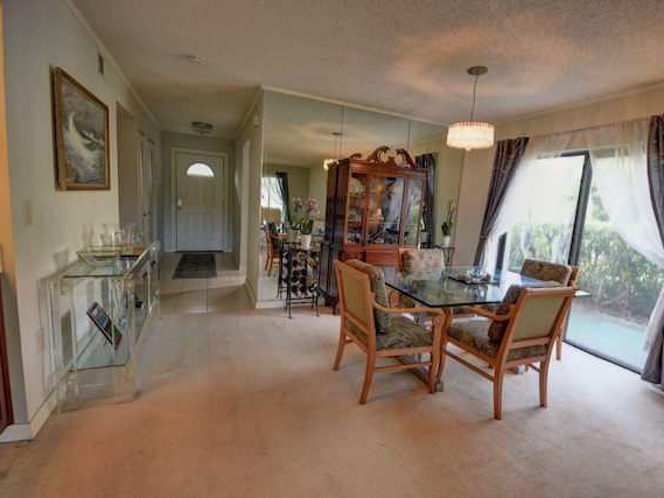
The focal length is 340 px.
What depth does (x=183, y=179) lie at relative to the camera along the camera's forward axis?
692 cm

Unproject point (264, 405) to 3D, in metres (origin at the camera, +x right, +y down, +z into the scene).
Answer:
(-0.42, 0.99, 2.16)

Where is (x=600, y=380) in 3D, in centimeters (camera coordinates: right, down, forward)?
(220, 108, 265)

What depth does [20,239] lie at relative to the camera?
1.73 meters

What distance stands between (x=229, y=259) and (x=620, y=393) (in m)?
6.00

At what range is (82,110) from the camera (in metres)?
2.44

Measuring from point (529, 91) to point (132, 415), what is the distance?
13.2 feet

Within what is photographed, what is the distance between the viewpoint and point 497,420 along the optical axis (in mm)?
2081

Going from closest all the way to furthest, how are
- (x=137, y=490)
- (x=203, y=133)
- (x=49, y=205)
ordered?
(x=137, y=490), (x=49, y=205), (x=203, y=133)

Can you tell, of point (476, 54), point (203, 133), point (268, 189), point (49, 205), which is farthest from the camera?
point (203, 133)

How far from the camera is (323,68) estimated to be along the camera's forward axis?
2931mm

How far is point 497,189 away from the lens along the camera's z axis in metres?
4.01

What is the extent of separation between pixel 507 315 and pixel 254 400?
66.1 inches

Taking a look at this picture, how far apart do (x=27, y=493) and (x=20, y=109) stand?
5.72 ft

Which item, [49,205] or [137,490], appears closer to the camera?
[137,490]

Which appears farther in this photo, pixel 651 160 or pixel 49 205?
pixel 651 160

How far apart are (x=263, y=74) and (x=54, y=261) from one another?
229 centimetres

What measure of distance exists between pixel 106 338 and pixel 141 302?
904 mm

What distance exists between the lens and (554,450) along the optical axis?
1.83 m

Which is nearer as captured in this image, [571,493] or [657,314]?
[571,493]

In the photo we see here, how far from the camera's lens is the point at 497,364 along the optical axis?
2075 mm

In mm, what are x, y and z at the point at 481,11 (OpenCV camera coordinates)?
(861, -1366, 1888)

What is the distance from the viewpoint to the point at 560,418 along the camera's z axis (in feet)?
6.99
